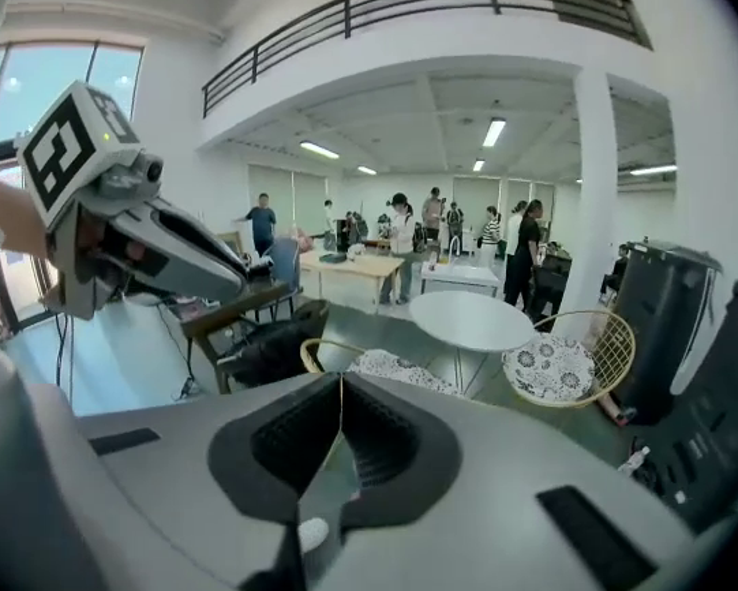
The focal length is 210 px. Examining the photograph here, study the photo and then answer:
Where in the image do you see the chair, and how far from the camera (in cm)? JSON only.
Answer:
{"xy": [379, 366], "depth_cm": 79.6}

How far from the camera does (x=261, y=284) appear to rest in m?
1.061

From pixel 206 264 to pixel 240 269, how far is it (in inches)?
1.68

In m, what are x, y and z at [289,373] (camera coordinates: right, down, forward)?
(-0.259, 0.265, 0.644)

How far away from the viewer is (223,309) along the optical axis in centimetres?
84.4

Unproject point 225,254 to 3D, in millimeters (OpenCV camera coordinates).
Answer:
(-126, -34, 154)

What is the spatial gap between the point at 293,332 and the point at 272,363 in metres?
0.124

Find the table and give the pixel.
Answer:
(471, 322)

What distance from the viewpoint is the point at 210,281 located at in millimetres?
118

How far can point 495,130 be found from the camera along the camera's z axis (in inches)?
81.66

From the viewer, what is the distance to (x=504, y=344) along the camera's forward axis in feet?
2.045

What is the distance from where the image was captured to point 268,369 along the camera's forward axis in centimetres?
60.9

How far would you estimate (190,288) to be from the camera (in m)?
0.112

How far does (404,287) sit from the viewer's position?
271.7cm
